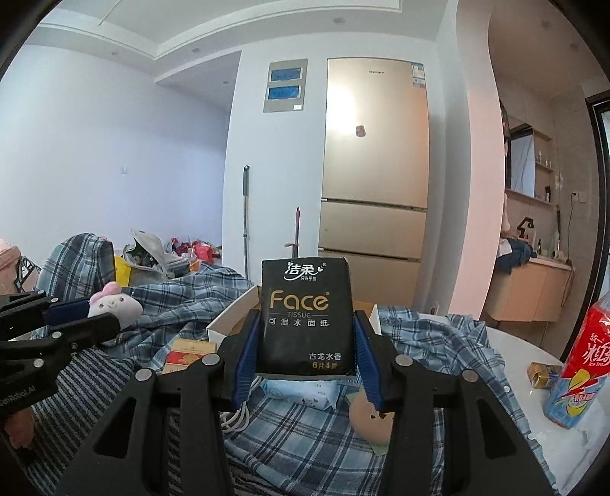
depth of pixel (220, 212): 3.646 m
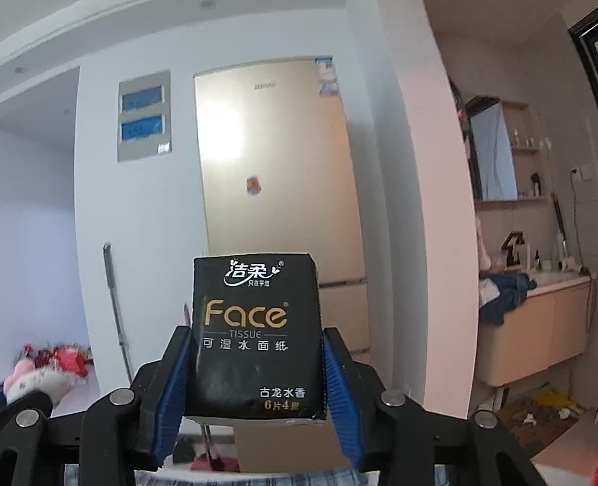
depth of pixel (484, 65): 1.600 m
